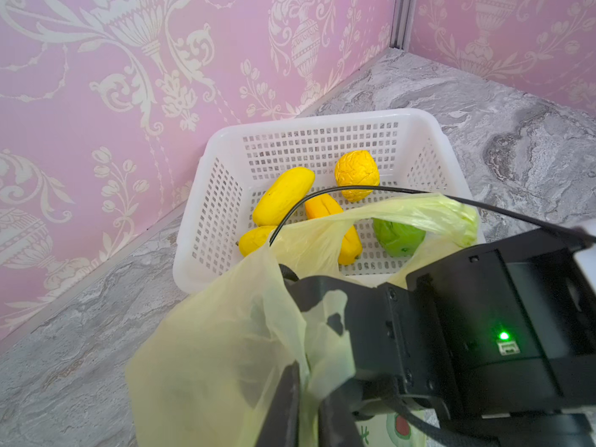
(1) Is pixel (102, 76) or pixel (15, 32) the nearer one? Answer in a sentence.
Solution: Pixel (102, 76) and pixel (15, 32) differ in depth, and the closer of them is pixel (15, 32).
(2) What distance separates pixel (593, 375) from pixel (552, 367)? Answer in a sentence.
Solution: The estimated distance from pixel (552, 367) to pixel (593, 375) is 1.2 cm.
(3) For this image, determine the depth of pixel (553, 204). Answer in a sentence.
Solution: The camera is separated from pixel (553, 204) by 42.6 cm.
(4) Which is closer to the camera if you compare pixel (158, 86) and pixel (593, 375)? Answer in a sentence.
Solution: Looking at pixel (158, 86) and pixel (593, 375), the camera sits closer to pixel (593, 375).
